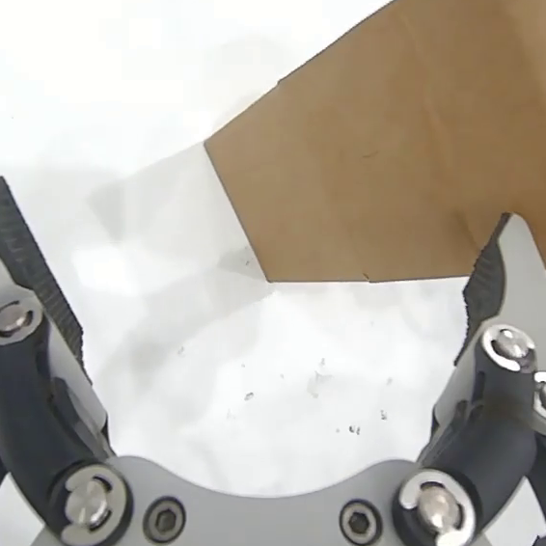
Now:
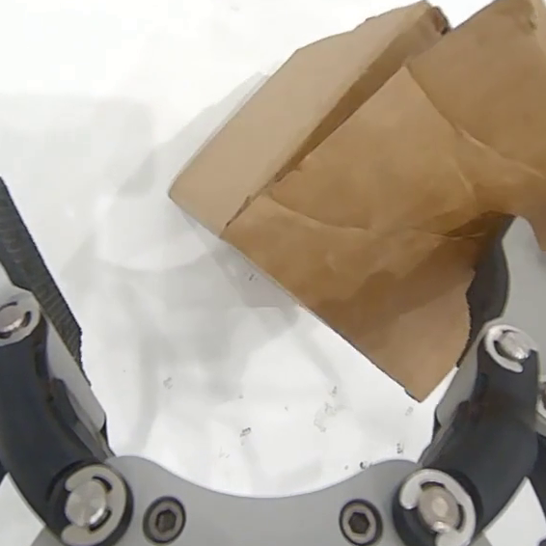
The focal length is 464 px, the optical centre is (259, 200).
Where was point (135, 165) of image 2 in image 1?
[146, 174]
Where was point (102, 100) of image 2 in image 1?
[118, 123]
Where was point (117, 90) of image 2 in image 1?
[129, 114]
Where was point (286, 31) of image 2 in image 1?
[263, 67]
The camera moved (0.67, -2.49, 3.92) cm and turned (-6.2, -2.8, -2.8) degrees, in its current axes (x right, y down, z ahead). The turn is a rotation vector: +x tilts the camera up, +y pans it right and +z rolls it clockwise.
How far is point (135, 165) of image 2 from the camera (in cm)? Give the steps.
Match in image 1: (146, 174)
Lens distortion: small
Without the rotation = (146, 174) rotated by (6.2, 2.8, 2.8) degrees = (171, 119)
Parallax in y = 119 − 165 = -46 px
Pixels from centre = 119 − 200 = -81 px
Depth = (focal length × move down − pixels from centre × move ahead) / parallax = (464 × (-2.49) − (-81) × 3.92) / (-46) = (-1155.36 − (-317.52)) / (-46) = -837.84 / (-46) = 18.2 cm
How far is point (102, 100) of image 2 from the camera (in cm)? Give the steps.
Match in image 1: (118, 123)
Lens distortion: small
Without the rotation = (118, 123) rotated by (6.2, 2.8, 2.8) degrees = (144, 65)
Parallax in x = 144 − 102 = 42 px
Pixels from centre = 144 − 259 = -115 px
Depth = (focal length × move right − pixels from centre × move ahead) / parallax = (464 × 0.67 − (-115) × 3.92) / 42 = (310.88 − (-450.8)) / 42 = 761.68 / 42 = 18.1 cm
